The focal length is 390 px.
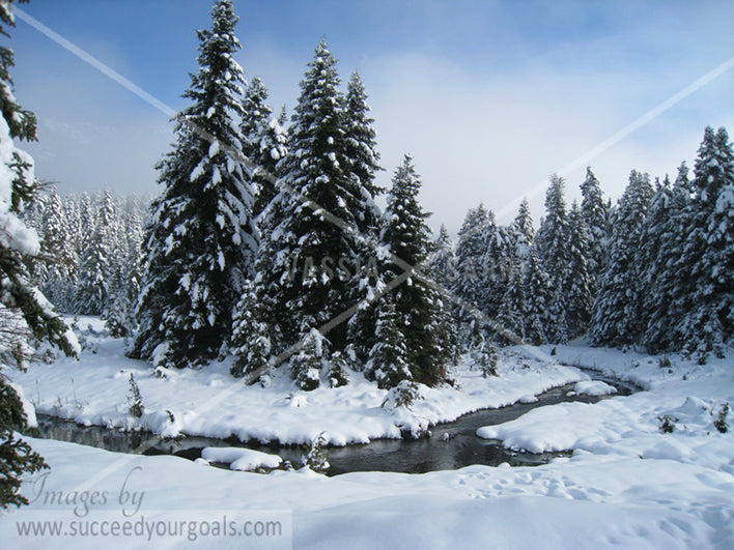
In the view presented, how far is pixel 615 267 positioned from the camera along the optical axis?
33.9 metres

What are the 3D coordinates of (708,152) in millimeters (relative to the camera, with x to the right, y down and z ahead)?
(21651, -7754, 24594)

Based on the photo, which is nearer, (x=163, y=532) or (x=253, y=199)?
(x=163, y=532)

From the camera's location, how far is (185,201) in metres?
19.3

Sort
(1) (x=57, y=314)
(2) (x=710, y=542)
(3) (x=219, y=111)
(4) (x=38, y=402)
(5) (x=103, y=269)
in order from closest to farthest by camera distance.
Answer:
(2) (x=710, y=542) → (1) (x=57, y=314) → (4) (x=38, y=402) → (3) (x=219, y=111) → (5) (x=103, y=269)

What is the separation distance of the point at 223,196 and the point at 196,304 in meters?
5.78

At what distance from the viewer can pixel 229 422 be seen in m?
14.2

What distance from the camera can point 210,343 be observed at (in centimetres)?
2028

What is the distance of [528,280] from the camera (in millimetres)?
41344

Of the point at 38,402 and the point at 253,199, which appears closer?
the point at 38,402

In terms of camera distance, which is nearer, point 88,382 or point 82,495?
point 82,495

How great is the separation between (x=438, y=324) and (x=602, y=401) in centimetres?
788

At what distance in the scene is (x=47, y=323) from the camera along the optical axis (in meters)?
5.06

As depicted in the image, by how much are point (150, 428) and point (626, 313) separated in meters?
35.1

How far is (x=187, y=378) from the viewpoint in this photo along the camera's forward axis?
1819cm

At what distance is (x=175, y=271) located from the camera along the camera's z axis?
1941cm

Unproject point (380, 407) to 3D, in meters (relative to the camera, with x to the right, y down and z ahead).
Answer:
(0.57, 5.45, 15.93)

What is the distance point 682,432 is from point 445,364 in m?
11.2

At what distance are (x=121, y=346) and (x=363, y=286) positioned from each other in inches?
634

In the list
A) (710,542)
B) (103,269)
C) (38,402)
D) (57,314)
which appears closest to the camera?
(710,542)

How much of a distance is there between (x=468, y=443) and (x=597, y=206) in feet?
145

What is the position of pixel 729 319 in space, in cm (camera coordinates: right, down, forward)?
(2101, 258, 2250)

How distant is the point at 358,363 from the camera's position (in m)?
19.6
